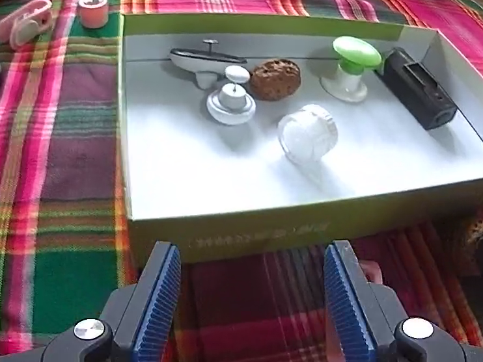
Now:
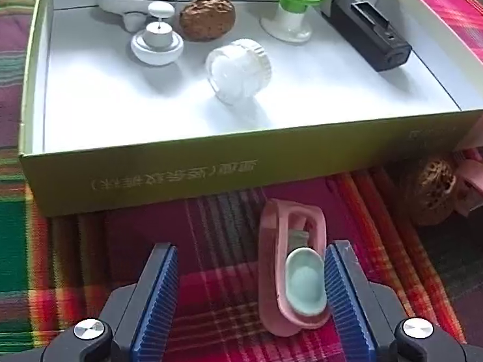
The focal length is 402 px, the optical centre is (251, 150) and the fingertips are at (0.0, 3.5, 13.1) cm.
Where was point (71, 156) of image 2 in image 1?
[176, 220]
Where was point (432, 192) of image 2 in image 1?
[475, 248]
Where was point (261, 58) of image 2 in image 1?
[330, 125]
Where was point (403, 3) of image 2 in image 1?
[450, 62]
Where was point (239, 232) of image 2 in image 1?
[309, 282]
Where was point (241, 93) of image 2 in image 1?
[311, 157]
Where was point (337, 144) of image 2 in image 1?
[396, 206]
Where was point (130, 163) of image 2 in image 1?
[224, 225]
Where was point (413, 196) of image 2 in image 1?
[459, 252]
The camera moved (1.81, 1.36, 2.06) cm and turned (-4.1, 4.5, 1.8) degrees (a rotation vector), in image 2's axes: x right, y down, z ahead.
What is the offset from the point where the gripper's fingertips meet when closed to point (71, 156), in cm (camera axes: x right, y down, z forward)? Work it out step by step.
Same point in image 1: (176, 220)
Lens distortion: too large to triangulate
Estimated depth: about 11.1 cm
Right of the camera: about -5.3 cm
Down from the camera: about 0.2 cm
Offset = (right, down, depth) - fingertips = (-5.3, 0.2, 11.1) - (0.0, 3.5, 13.1) = (-5.3, -3.3, -2.0) cm
Is that point where the fingertips would close? no
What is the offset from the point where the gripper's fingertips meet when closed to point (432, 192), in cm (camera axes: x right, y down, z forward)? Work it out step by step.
Same point in image 1: (475, 248)
Lens distortion: too large to triangulate
Estimated depth: about 15.3 cm
Right of the camera: about 7.4 cm
Down from the camera: about 1.7 cm
Offset = (right, down, depth) - fingertips = (7.4, 1.7, 15.3) - (0.0, 3.5, 13.1) = (7.4, -1.8, 2.2) cm
Is that point where the fingertips would close? no
